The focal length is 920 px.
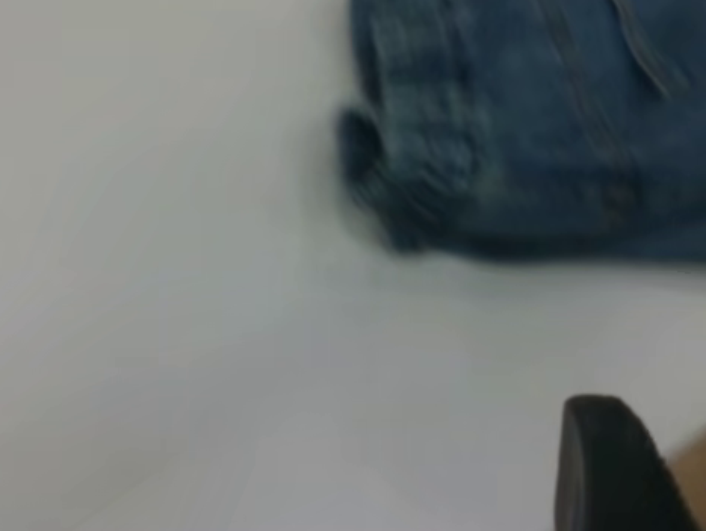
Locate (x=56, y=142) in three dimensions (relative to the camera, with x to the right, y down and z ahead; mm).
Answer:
(-163, -67, 513)

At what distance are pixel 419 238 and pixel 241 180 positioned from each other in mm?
104

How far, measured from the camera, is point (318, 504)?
435 millimetres

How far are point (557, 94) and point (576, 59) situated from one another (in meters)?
0.027

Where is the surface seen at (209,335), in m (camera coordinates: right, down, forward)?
(-0.072, 0.035, 0.466)

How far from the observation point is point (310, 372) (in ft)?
1.510

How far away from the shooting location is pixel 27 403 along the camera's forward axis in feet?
1.482

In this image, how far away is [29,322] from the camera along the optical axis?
46.8 cm

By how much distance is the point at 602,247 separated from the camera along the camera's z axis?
484 millimetres

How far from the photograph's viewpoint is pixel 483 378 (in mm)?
464

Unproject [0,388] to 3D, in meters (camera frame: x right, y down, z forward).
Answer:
(-0.171, 0.059, 0.455)

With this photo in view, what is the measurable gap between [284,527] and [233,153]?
0.665ft

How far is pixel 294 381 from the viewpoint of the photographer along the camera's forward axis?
0.458 metres

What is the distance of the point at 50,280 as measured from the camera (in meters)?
0.478

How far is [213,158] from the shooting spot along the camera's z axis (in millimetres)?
509

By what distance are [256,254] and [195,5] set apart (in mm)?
170

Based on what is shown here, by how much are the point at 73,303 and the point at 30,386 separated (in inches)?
1.81

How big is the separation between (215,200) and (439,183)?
12.7cm
